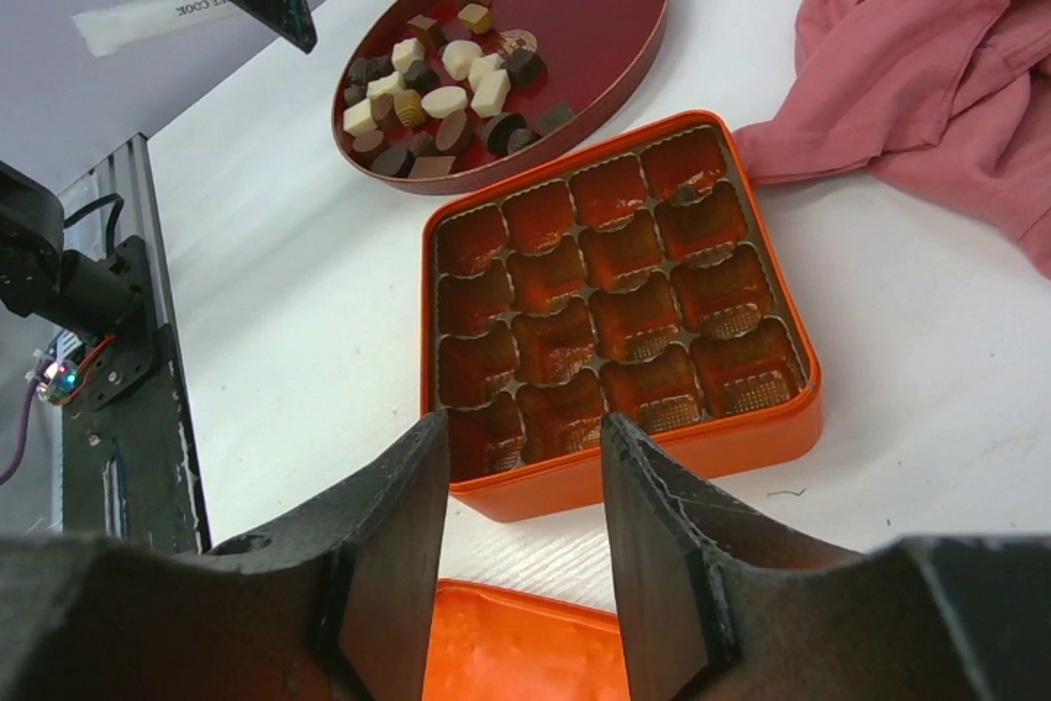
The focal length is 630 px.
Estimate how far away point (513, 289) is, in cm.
35.9
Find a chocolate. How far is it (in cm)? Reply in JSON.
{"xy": [495, 135], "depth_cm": 45.8}
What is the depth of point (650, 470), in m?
0.10
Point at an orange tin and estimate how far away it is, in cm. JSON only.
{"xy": [607, 305], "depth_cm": 33.9}
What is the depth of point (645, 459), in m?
0.11
